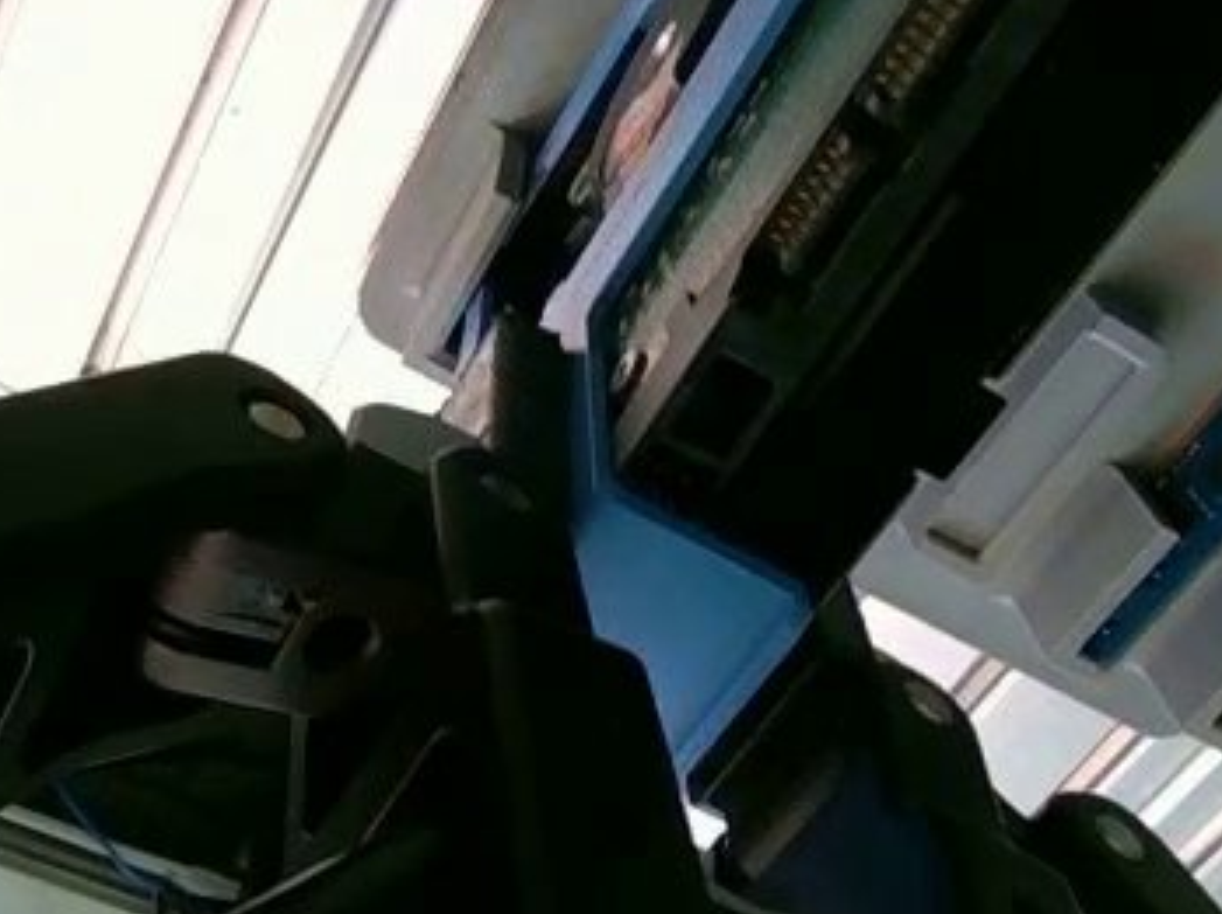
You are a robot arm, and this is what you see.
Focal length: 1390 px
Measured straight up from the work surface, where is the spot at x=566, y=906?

202 millimetres

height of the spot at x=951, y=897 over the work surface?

187 millimetres

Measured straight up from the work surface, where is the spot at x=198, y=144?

0 millimetres

